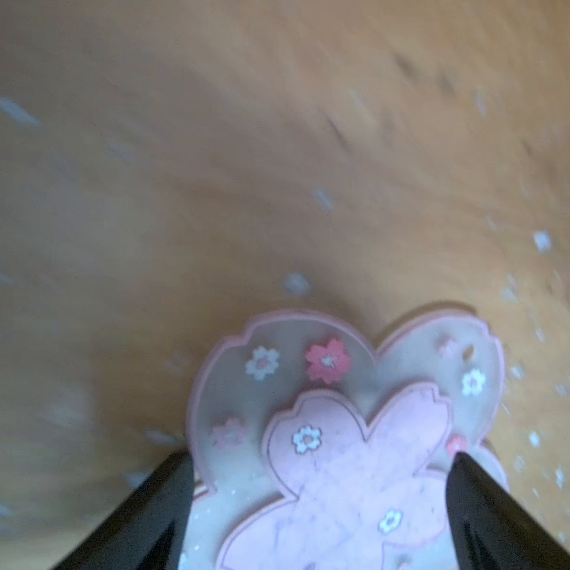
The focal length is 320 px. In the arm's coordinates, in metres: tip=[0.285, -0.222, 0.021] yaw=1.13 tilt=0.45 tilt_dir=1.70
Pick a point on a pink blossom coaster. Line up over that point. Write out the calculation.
Pink blossom coaster: pixel (328, 426)
Where the gripper would land: (291, 437)
Gap right in the image ≈ 0.014 m
Gap up in the image ≈ 0.001 m
Image right, in the arm's axes = (cos(yaw), sin(yaw)) = (cos(1.13), sin(1.13)) = (0.427, 0.904)
Image up, in the arm's axes = (-sin(yaw), cos(yaw)) = (-0.904, 0.427)
Move = gap right × image right + gap up × image up = 0.014 × (0.427, 0.904) + 0.001 × (-0.904, 0.427) = (0.005, 0.013) m
Target = tip + move = (0.285, -0.222) + (0.005, 0.013) = (0.290, -0.209) m
Distance to move = √(0.005² + 0.013²) = 0.014 m
Lined up before moving (within 0.02 m)? 0.014 < 0.02, so yes
